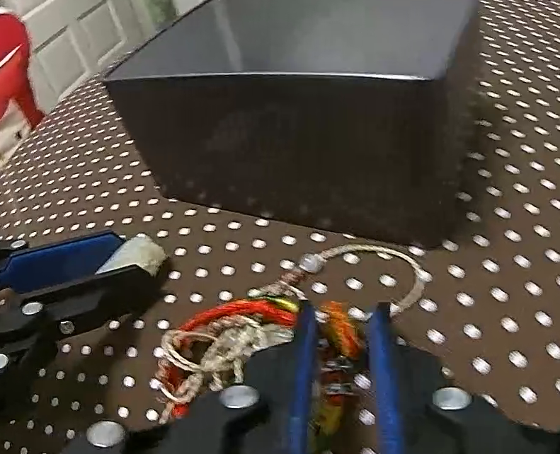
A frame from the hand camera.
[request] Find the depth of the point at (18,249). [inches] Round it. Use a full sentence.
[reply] The point at (18,249) appears at a camera distance of 7 inches.
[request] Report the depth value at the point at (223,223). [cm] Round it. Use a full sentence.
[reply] The point at (223,223) sits 19 centimetres from the camera.
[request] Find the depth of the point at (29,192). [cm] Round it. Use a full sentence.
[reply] From the lens, the point at (29,192) is about 26 centimetres away.
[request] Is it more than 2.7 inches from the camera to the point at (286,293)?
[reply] yes
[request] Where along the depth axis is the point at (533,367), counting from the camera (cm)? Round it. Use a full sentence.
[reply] The camera sees the point at (533,367) at a depth of 11 centimetres.
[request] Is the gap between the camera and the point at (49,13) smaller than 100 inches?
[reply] yes
